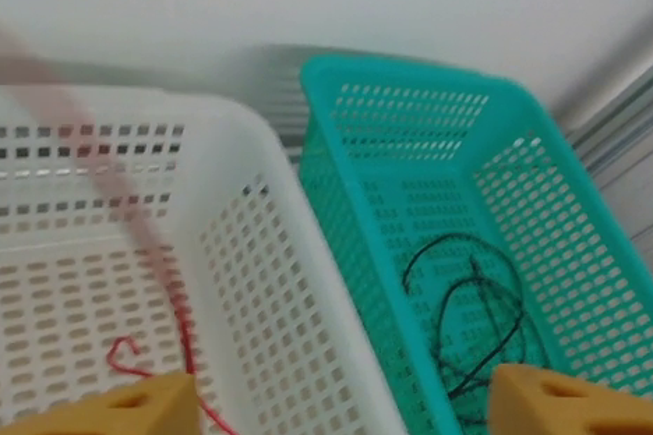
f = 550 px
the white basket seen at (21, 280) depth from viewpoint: 31.8 centimeters.
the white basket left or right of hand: Left.
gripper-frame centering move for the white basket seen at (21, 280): 18.8 centimeters left / 11.4 centimeters down.
